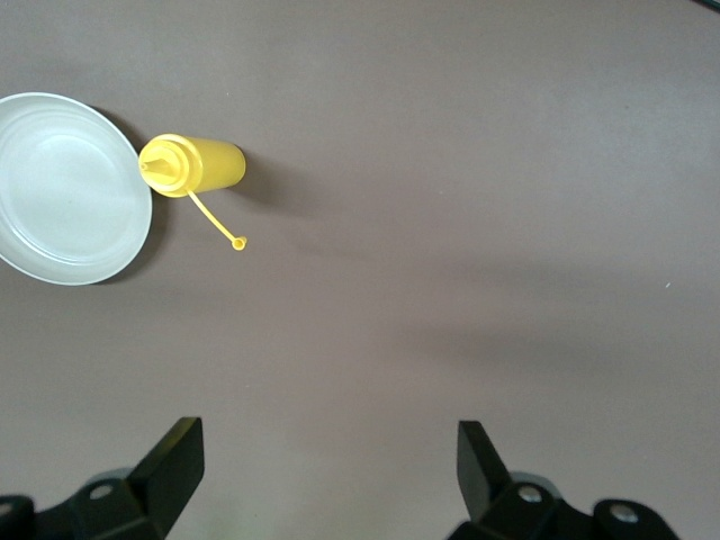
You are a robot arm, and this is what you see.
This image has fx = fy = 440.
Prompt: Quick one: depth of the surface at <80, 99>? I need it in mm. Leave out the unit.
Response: 448

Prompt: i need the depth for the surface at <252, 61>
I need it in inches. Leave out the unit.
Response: 17.1

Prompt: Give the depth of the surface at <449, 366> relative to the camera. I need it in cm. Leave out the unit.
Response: 52.2

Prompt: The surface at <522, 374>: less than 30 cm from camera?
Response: no

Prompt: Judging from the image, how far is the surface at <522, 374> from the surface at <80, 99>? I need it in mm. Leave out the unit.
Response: 578

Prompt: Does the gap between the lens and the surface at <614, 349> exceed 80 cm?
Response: no

